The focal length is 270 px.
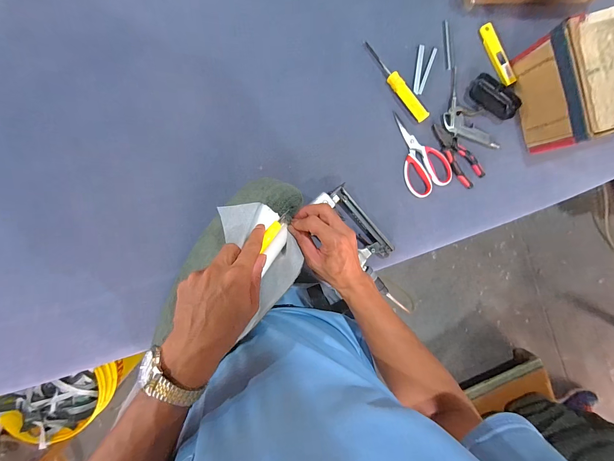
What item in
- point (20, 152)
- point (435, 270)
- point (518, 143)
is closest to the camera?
point (20, 152)

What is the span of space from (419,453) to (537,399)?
1.63 meters

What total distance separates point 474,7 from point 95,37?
775 mm

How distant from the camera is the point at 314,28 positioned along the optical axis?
0.56 m

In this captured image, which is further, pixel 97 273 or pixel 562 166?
pixel 562 166

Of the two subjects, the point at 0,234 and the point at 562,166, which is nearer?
the point at 0,234

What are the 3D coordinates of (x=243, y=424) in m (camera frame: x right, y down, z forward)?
(-0.058, 0.177, 0.248)

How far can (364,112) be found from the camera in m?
0.57

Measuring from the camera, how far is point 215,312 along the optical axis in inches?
10.33

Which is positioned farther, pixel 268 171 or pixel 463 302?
pixel 463 302

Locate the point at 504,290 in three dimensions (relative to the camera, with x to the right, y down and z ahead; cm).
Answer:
(105.9, 32.1, 145.8)

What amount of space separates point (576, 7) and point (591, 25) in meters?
0.21

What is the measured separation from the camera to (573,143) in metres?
0.53

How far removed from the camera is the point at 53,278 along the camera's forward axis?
530mm

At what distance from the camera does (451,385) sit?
0.35 metres

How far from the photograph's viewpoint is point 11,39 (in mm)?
487

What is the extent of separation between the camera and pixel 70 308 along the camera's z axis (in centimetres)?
53.1

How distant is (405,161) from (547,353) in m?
1.60

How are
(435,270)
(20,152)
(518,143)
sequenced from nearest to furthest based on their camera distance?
(20,152) → (518,143) → (435,270)

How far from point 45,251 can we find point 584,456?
177.5 cm

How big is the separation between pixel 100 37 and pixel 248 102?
0.30 m

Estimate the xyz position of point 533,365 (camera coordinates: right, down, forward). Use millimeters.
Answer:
(1099, 657, 1325)

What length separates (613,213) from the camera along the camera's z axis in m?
1.48
